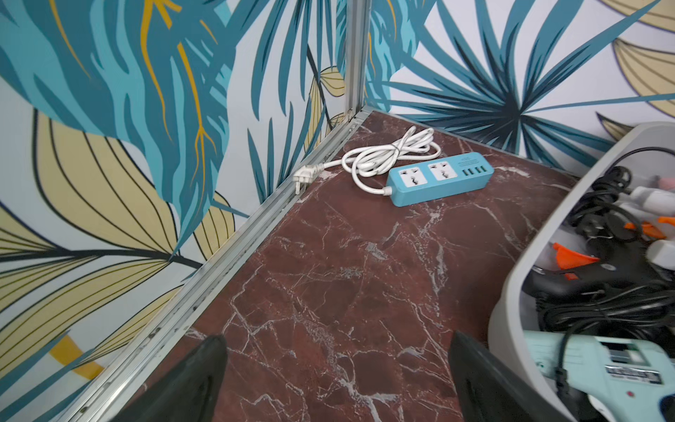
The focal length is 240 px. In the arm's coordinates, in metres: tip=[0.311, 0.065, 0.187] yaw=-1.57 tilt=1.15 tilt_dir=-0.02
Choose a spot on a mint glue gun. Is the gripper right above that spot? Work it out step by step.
Mint glue gun: at (603, 369)
Where the gripper would land: (327, 385)
Offset right in the picture: about 0.228 m
Offset up in the picture: about 0.007 m
Picture right, in the arm's axes = (cos(yaw), sin(yaw)) = (cos(-1.57), sin(-1.57)) = (0.001, -1.000)
Picture up, in the arm's axes = (-sin(yaw), cos(yaw)) = (1.000, 0.001)
Move = offset right * picture right + offset up * picture up = 0.228 * (0.001, -1.000) + 0.007 * (1.000, 0.001) = (0.007, -0.228) m
Target = tip + move = (0.311, 0.065) + (0.007, -0.228) = (0.318, -0.163) m
Length of the move = sqrt(0.007^2 + (-0.228)^2) = 0.228 m
Lined up (within 0.02 m)? 0.228 >= 0.02, so no
